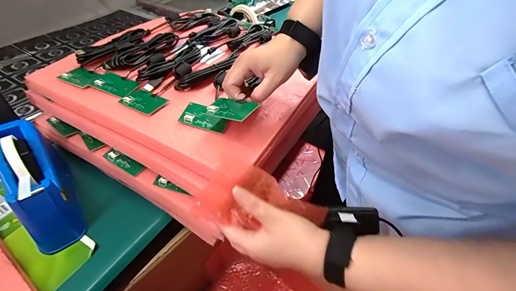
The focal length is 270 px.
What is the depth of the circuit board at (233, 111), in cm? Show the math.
Edges: (207, 106), (252, 112)
True size ≈ 6.1 cm
Size in pixels = √((252 − 207)² + (112 − 106)²) = 45 px
Distance from the camera = focal length × true size / size in pixels = 270 × 6.1 / 45 = 36.6 cm
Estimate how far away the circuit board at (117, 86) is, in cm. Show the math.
Edges: (90, 85), (138, 83)
True size ≈ 8.2 cm
Size in pixels = √((138 − 90)² + (85 − 83)²) = 48 px
Distance from the camera = focal length × true size / size in pixels = 270 × 8.2 / 48 = 46.1 cm
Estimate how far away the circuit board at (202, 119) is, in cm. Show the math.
Edges: (183, 111), (227, 124)
True size ≈ 7.0 cm
Size in pixels = √((227 − 183)² + (124 − 111)²) = 46 px
Distance from the camera = focal length × true size / size in pixels = 270 × 7.0 / 46 = 41.1 cm
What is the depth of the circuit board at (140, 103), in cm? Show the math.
Edges: (118, 101), (168, 100)
True size ≈ 7.8 cm
Size in pixels = √((168 − 118)² + (101 − 100)²) = 50 px
Distance from the camera = focal length × true size / size in pixels = 270 × 7.8 / 50 = 42.1 cm
